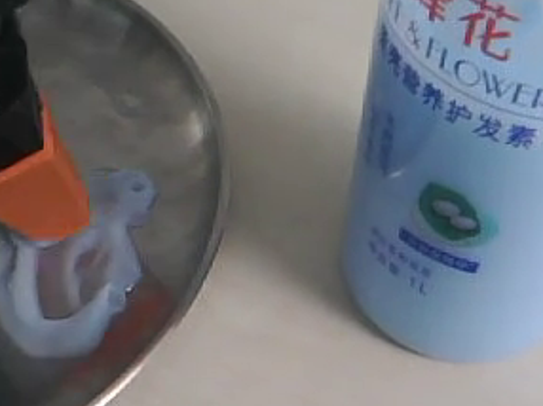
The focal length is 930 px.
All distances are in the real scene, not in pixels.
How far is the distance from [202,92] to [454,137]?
0.168 meters

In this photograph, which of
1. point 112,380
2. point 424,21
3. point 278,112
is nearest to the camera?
point 424,21

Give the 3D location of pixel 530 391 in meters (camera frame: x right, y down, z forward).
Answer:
(0.090, 0.066, 0.318)

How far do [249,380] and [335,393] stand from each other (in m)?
0.030

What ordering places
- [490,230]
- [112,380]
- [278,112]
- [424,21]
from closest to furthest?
1. [424,21]
2. [490,230]
3. [112,380]
4. [278,112]

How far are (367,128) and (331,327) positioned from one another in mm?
84

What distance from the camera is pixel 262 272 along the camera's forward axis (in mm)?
349

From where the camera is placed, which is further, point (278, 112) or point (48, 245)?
point (278, 112)

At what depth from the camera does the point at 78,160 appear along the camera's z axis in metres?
0.377

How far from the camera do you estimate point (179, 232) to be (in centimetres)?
35.3

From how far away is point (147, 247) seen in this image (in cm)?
35.1

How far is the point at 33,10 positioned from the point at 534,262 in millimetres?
255

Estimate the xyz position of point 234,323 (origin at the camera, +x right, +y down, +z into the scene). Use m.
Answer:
(-0.013, 0.043, 0.334)

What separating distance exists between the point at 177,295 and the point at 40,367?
5.2cm

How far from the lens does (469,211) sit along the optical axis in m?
0.258

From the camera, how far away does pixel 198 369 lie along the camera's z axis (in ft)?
1.057

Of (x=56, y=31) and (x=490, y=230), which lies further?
(x=56, y=31)

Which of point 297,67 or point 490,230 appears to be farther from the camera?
point 297,67

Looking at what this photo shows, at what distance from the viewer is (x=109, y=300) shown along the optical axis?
33.6 cm

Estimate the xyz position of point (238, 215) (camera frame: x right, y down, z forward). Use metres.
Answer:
(-0.013, 0.005, 0.366)

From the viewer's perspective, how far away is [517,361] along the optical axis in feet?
1.068

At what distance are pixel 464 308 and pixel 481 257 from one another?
0.029 m

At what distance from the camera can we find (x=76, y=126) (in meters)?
0.389
